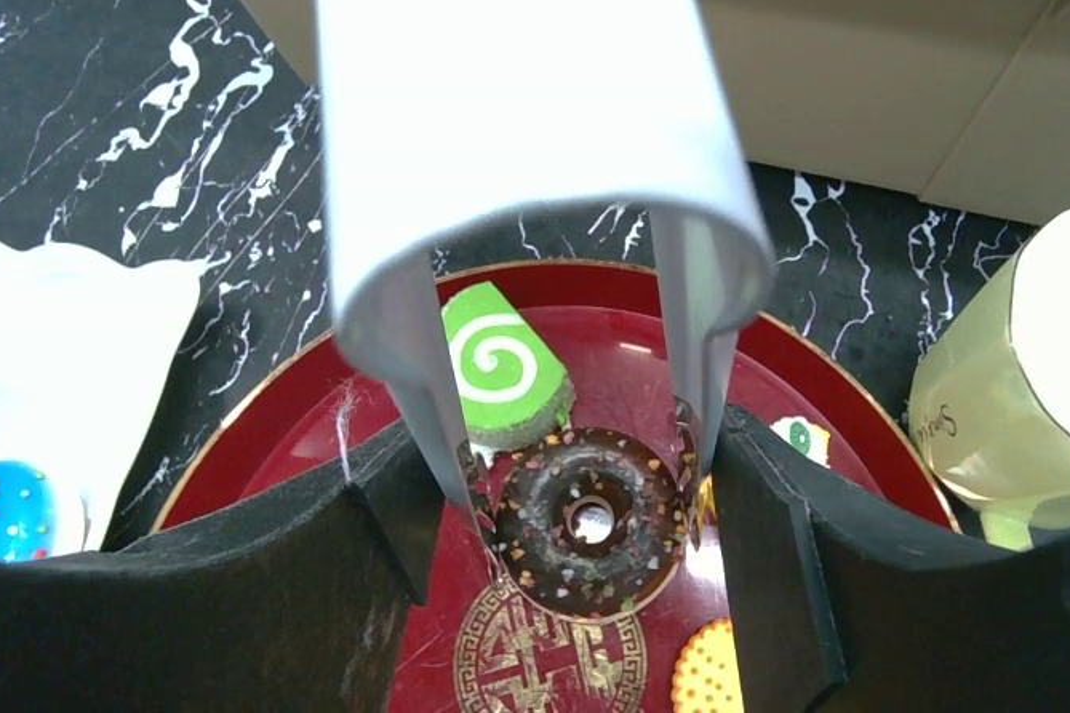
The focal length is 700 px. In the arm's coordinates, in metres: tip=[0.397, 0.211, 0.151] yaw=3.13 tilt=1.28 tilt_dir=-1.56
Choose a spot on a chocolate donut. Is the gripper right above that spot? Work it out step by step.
Chocolate donut: pixel (590, 474)
Spot straight below the gripper: (577, 418)
Gap right in the picture ~ -0.006 m
Gap up in the picture ~ 0.009 m, after correcting for the viewing angle (in raw pixels, the point is below the landing spot)
Picture right, in the arm's axes = (cos(yaw), sin(yaw)) = (cos(3.13), sin(3.13)) = (-1.000, 0.012)
Picture up, in the arm's axes = (-sin(yaw), cos(yaw)) = (-0.012, -1.000)
Move = gap right * picture right + gap up * picture up = -0.006 * (-1.000, 0.012) + 0.009 * (-0.012, -1.000) = (0.006, -0.009) m
Goal = tip + move = (0.397, 0.211) + (0.006, -0.009) = (0.403, 0.202) m
Distance to move = sqrt(0.006**2 + (-0.009)**2) = 0.011 m
Lined up (within 0.02 m)? 0.011 < 0.02, so yes
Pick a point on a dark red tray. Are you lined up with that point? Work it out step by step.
Dark red tray: pixel (496, 656)
Spot straight below the gripper: (577, 418)
Gap right in the picture ~ -0.043 m
Gap up in the picture ~ -0.050 m
Picture right, in the arm's axes = (cos(yaw), sin(yaw)) = (cos(3.13), sin(3.13)) = (-1.000, 0.012)
Picture up, in the arm's axes = (-sin(yaw), cos(yaw)) = (-0.012, -1.000)
Move = gap right * picture right + gap up * picture up = -0.043 * (-1.000, 0.012) + (-0.050) * (-0.012, -1.000) = (0.044, 0.049) m
Goal = tip + move = (0.397, 0.211) + (0.044, 0.049) = (0.441, 0.260) m
Distance to move = sqrt(0.044**2 + 0.049**2) = 0.066 m
Lined up (within 0.02 m)? 0.066 >= 0.02, so no
